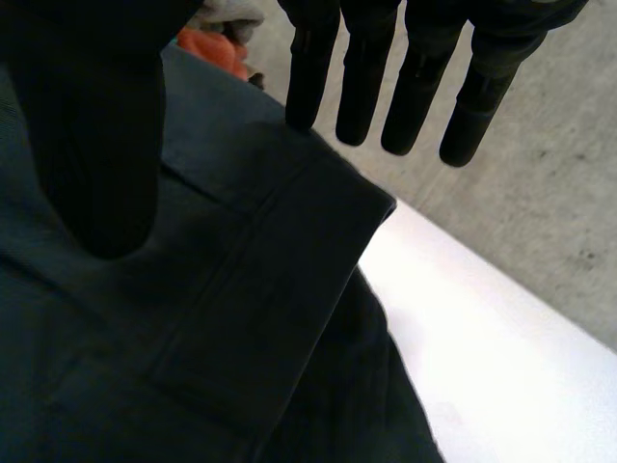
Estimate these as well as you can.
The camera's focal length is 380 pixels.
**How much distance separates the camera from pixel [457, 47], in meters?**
0.525

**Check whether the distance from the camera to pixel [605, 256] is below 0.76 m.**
yes

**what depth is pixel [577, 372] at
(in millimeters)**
334

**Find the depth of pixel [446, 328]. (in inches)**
11.3

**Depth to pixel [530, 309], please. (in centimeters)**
42.7

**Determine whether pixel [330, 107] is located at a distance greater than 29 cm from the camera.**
yes

